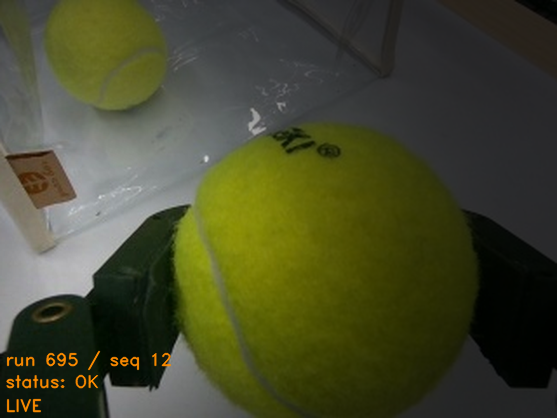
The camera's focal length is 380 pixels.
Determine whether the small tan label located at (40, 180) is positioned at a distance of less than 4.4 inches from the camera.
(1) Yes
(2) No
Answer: (2)
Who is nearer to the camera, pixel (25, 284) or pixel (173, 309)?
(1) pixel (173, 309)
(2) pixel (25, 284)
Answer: (1)
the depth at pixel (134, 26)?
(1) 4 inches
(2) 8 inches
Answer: (2)
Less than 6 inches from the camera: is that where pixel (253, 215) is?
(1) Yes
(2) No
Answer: (1)
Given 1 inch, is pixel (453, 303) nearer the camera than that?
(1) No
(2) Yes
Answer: (1)
